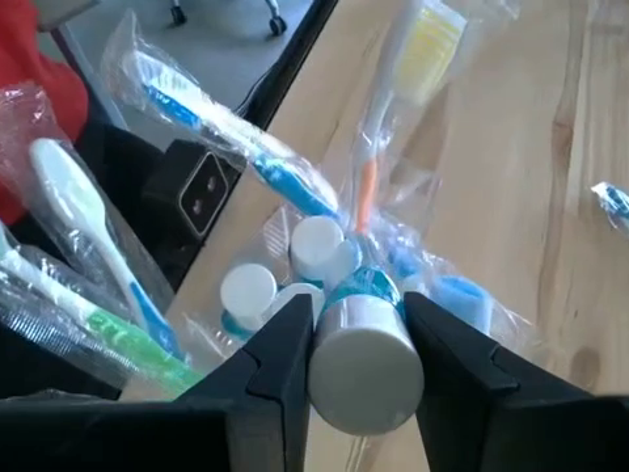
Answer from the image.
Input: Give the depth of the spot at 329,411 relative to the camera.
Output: Its depth is about 8.2 cm.
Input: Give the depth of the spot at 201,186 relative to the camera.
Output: Its depth is about 25.9 cm.
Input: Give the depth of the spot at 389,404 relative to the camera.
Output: Its depth is about 8.1 cm.
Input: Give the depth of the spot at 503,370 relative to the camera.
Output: Its depth is about 6.6 cm.
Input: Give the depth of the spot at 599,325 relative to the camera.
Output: Its depth is about 25.5 cm.
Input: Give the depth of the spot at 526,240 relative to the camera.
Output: Its depth is about 28.3 cm.
